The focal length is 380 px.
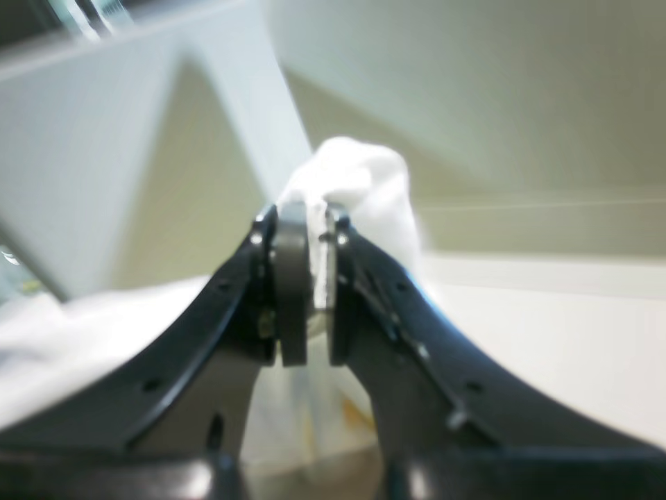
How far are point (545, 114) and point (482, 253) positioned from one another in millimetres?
230

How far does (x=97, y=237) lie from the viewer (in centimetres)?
41.1

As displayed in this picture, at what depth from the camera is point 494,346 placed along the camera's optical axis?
18.56 inches

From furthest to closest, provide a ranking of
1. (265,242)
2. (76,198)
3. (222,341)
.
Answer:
(76,198)
(265,242)
(222,341)

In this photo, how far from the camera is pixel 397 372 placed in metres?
0.074

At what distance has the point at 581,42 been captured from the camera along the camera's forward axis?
369 mm

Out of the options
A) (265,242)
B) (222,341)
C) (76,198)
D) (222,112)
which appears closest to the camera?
(222,341)

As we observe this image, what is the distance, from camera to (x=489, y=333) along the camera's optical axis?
1.604 feet

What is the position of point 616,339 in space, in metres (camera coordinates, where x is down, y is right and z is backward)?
(0.102, 0.323, -0.428)

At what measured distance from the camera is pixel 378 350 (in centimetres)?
8.1

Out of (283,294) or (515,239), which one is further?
(515,239)

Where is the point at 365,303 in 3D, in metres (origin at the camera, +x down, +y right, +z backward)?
(0.012, 0.007, -0.086)

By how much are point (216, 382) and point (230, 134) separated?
545mm

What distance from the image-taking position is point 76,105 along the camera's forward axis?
1.280ft

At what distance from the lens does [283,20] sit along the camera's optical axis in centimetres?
49.5

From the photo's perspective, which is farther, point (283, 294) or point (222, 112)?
point (222, 112)

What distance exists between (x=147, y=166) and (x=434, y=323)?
466mm

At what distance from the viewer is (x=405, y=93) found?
486 mm

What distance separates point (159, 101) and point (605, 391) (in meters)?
0.598

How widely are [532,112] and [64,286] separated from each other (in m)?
0.541

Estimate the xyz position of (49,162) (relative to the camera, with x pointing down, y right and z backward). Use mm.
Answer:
(-86, -277, -370)

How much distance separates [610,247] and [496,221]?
144 mm

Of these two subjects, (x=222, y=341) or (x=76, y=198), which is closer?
(x=222, y=341)
